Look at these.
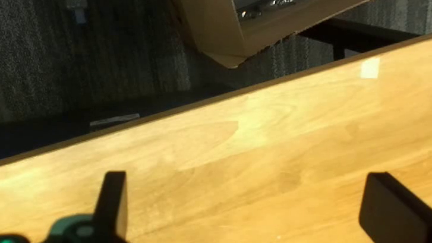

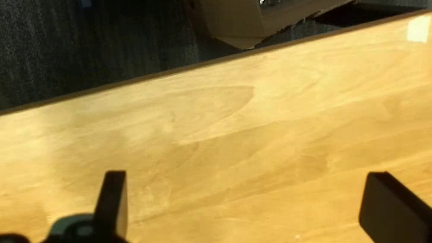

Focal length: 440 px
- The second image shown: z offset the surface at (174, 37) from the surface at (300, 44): 707 mm
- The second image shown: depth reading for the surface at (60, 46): 1076 mm
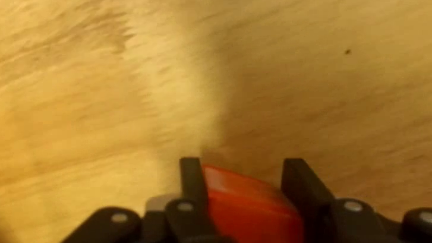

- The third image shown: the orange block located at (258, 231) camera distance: 144 mm
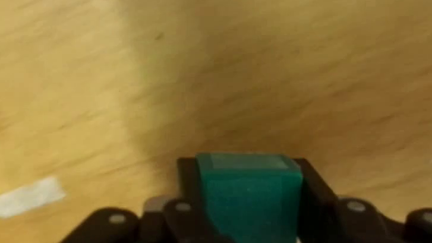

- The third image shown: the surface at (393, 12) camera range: 174 mm
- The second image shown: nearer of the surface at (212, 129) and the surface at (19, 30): The surface at (212, 129)
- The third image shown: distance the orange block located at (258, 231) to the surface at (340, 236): 33 mm
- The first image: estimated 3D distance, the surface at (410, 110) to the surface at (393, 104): 27 mm
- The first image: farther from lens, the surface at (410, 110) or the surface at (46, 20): The surface at (46, 20)
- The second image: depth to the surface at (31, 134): 391 mm
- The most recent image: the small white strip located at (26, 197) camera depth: 205 mm
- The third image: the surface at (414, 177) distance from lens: 184 mm
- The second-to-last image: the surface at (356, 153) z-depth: 185 mm
